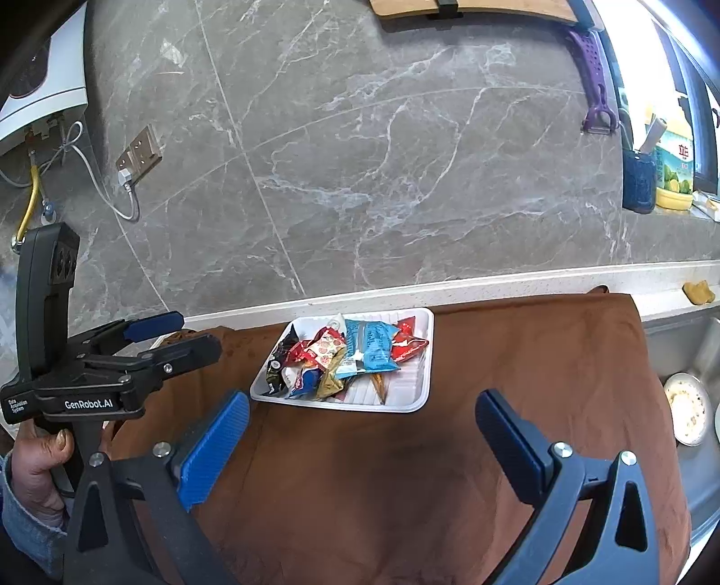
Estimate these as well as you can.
The estimated depth of point (419, 135) from the camera is 31 centimetres.
The scene depth at point (448, 472) is 25 centimetres.
Measured from the camera, point (295, 493) is 27 centimetres away.
Along the optical axis, point (230, 357) is offset behind point (293, 342) by 7 centimetres.
From the lens, point (348, 472) is about 28 centimetres away.
The distance from the camera to point (194, 200) is 42 centimetres.
